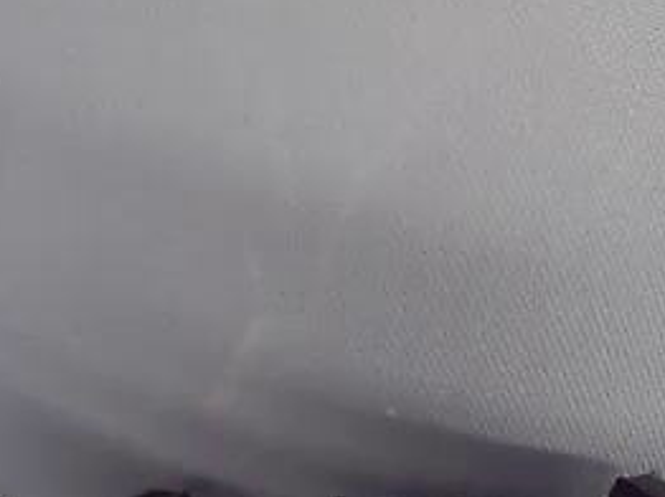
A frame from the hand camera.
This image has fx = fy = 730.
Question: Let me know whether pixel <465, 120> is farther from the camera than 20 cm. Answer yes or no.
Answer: no

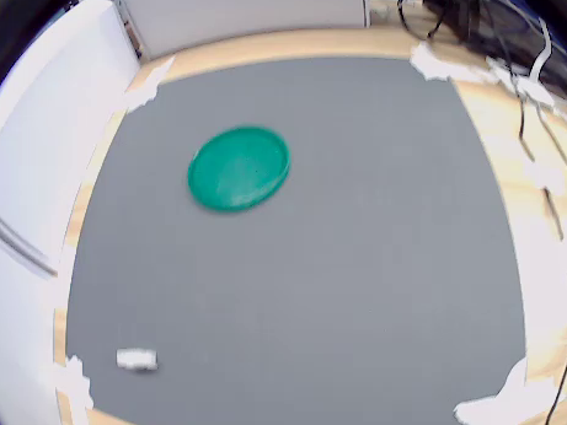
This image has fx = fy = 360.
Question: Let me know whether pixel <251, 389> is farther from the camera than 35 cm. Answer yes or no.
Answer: no

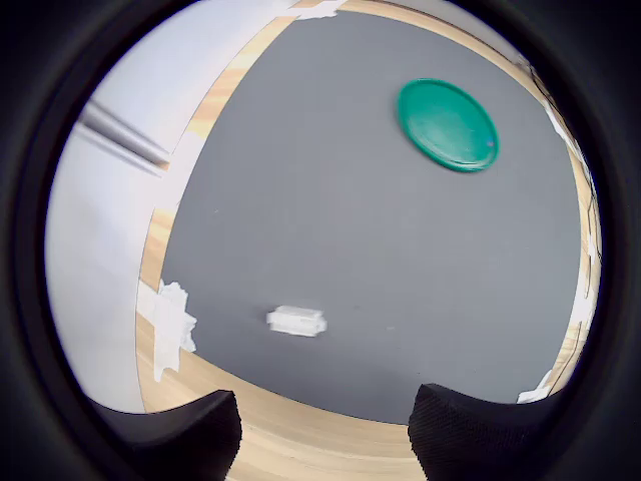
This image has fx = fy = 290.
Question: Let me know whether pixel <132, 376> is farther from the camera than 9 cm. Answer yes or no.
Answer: yes

